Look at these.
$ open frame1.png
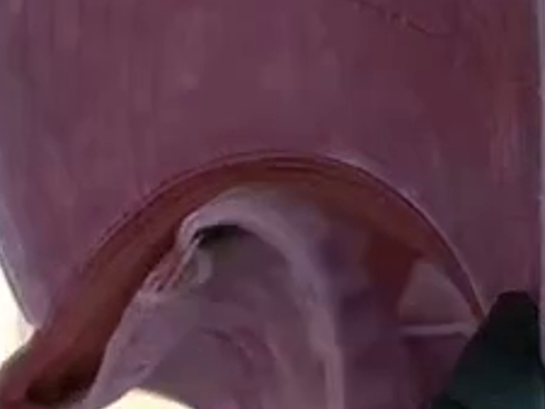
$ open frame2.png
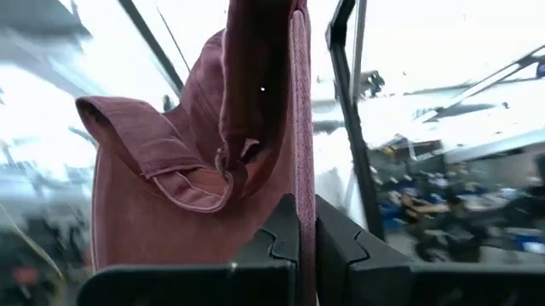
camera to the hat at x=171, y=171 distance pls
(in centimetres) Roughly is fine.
19
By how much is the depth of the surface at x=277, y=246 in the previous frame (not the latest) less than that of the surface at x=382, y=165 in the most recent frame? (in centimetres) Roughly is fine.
511
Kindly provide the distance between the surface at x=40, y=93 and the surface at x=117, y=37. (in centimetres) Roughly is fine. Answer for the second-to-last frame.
2
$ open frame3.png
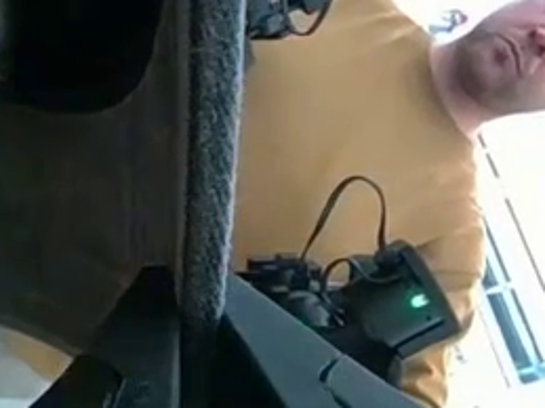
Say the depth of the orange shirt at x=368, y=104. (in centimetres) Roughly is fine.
93
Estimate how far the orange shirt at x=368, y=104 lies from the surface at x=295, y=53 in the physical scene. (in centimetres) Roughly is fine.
12
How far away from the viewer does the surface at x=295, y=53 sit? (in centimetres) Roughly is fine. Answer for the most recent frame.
91
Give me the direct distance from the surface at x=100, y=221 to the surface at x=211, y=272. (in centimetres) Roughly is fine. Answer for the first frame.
3
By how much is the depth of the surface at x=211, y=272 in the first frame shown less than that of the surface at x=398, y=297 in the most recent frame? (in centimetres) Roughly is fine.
35
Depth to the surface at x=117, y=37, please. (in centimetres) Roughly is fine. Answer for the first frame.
17
